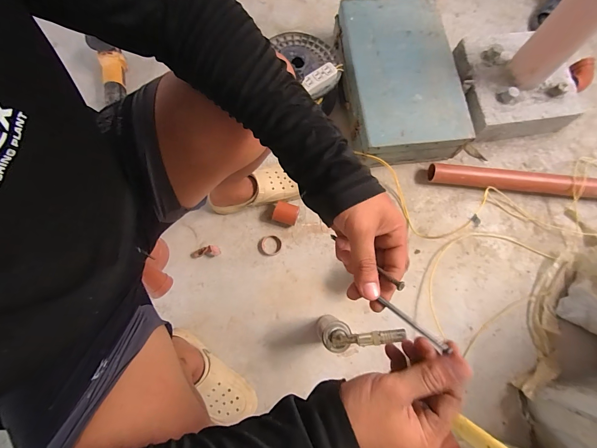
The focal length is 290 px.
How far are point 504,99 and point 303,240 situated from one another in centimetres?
69.7

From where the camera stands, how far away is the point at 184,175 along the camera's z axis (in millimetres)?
449

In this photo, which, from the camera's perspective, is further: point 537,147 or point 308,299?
point 537,147

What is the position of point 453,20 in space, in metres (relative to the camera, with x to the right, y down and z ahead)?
(0.544, -0.713, 1.017)

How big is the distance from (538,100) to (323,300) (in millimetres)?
844

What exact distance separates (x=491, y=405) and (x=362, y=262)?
29.88 inches

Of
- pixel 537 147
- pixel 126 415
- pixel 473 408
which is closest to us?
pixel 126 415

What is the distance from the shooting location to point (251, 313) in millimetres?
781

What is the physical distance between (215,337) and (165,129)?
56.1 cm

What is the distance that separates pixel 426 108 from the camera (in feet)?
2.639

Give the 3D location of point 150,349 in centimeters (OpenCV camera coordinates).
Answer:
(-21.4, 18.1, 41.8)

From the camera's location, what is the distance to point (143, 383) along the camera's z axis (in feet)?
1.190

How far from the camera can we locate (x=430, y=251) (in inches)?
33.11

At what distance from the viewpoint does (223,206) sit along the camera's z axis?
2.623 feet

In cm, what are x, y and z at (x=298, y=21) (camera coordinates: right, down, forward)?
(-0.1, -73.6, 105.4)

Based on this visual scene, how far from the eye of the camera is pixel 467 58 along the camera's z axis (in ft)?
2.894

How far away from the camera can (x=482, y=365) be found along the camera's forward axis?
76.7 centimetres

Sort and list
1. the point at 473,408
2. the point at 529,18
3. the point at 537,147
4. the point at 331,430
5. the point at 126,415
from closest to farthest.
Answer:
the point at 331,430 → the point at 126,415 → the point at 473,408 → the point at 537,147 → the point at 529,18

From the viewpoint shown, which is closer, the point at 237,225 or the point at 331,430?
the point at 331,430

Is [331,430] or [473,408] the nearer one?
[331,430]

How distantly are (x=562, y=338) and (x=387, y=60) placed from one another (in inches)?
35.18

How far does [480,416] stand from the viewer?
715 millimetres

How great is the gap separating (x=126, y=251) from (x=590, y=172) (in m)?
1.241
